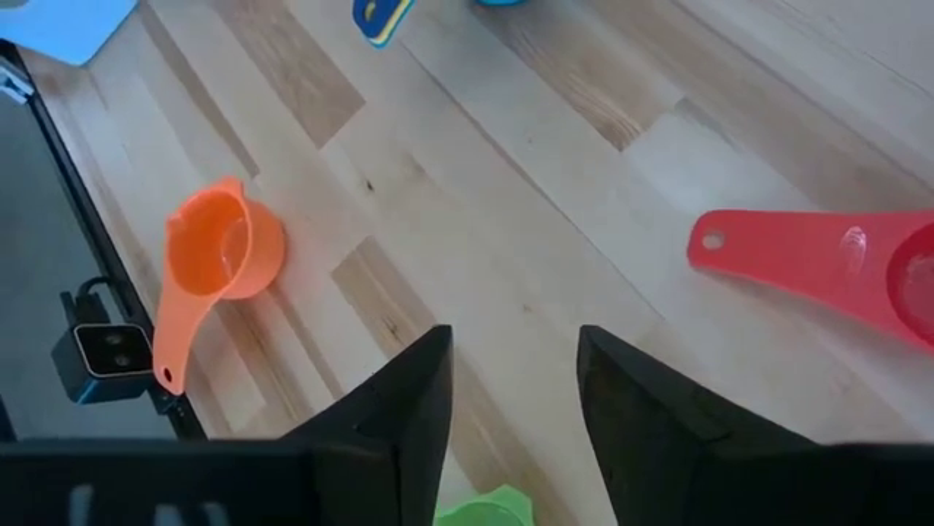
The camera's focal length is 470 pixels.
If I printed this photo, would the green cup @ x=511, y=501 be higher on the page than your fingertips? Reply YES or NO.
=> NO
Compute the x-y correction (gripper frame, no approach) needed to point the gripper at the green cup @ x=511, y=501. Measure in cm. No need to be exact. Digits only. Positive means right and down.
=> (1, 13)
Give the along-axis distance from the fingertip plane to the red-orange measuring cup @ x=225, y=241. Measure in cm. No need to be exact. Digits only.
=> 21
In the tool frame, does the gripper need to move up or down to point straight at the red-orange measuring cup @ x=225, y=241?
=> down
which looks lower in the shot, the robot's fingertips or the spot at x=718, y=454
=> the spot at x=718, y=454
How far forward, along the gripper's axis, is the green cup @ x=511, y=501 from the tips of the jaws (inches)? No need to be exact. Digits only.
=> 3
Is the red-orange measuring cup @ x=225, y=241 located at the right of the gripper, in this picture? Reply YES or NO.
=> NO
